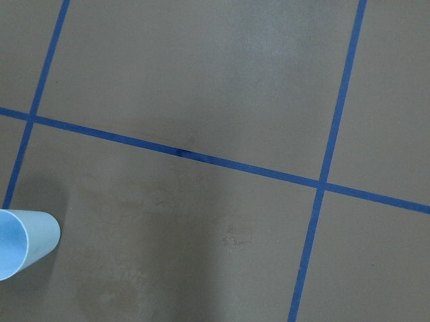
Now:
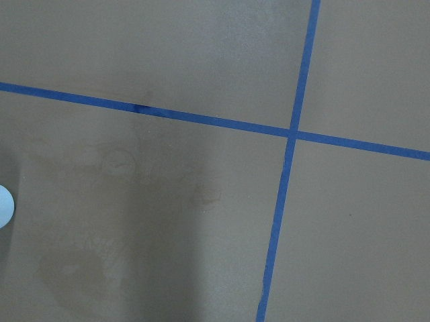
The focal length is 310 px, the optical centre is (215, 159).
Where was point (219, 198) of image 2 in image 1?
[249, 241]
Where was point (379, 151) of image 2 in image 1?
[403, 207]
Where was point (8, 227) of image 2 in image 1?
[52, 254]
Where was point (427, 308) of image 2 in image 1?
out of view
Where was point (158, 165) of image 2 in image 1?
[195, 205]
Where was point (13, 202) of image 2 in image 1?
[59, 231]
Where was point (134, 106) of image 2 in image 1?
[177, 150]
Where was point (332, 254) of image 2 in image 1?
[354, 302]
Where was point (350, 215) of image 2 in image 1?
[373, 265]
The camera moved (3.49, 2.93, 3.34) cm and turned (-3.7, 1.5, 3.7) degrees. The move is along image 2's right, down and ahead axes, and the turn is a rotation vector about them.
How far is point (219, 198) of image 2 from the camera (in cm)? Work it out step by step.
Match in image 1: (249, 241)
Lens distortion: small
Without the rotation = (249, 241) rotated by (3.7, -1.5, -3.7) degrees = (245, 218)
Disparity in x = 245 − 219 = 26 px
Pixels from centre = 245 − 215 = 30 px
Depth = (focal length × move right − pixels from centre × move ahead) ÷ disparity = (310 × 3.49 − 30 × 3.34) ÷ 26 = (1081.9 − 100.2) ÷ 26 = 981.7 ÷ 26 = 37.8 cm
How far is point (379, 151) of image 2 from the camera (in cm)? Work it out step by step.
Match in image 1: (403, 207)
Lens distortion: small
Without the rotation = (403, 207) rotated by (3.7, -1.5, -3.7) degrees = (393, 174)
Disparity in y = 174 − 151 = 23 px
Pixels from centre = 174 − 159 = 15 px
Depth = (focal length × move down − pixels from centre × move ahead) ÷ disparity = (310 × 2.93 − 15 × 3.34) ÷ 23 = (908.3 − 50.1) ÷ 23 = 858.2 ÷ 23 = 37.3 cm
